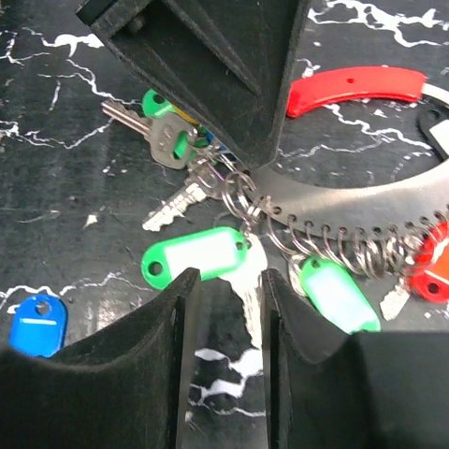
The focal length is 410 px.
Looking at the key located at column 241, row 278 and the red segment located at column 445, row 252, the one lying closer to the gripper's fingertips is the key.
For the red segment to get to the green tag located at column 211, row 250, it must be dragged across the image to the left.
